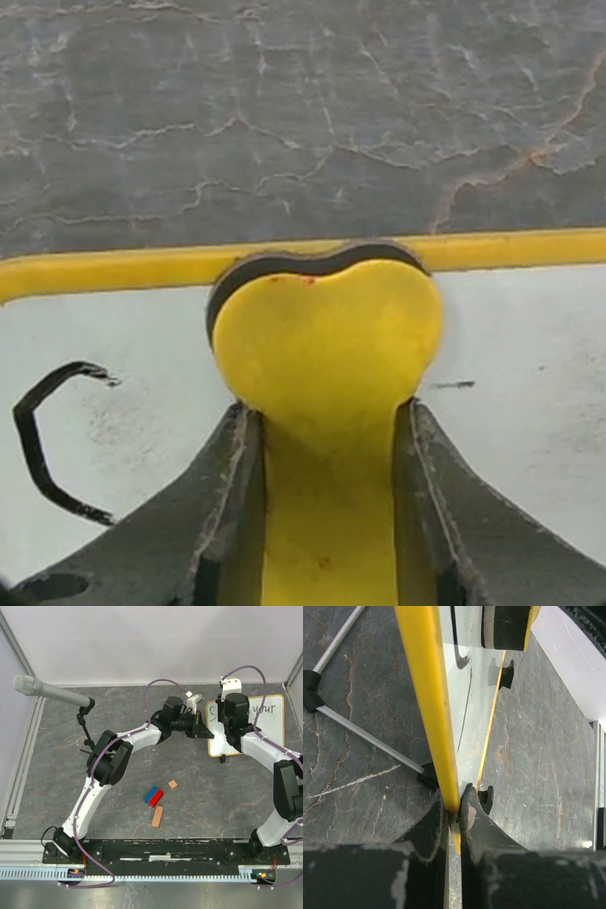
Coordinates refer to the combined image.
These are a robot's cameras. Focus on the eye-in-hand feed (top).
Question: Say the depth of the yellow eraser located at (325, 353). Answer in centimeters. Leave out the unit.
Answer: 14

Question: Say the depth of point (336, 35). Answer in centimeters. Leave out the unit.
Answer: 36

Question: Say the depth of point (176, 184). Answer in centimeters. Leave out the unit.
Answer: 33

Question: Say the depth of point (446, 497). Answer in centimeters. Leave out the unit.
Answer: 10

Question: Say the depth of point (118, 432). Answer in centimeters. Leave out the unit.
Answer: 16

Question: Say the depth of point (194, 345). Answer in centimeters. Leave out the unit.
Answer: 15

